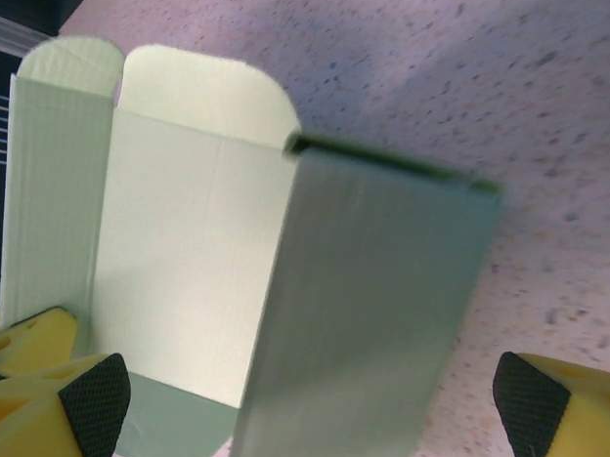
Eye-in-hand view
From the camera, point (281, 55) is more distant than point (124, 321) by 44 millimetres.
The camera depth at point (326, 46) is 221 millimetres.
The distance between the lens and point (108, 270) is 200 millimetres.
Between point (83, 218) and point (562, 339), the one lying at greater depth is point (83, 218).
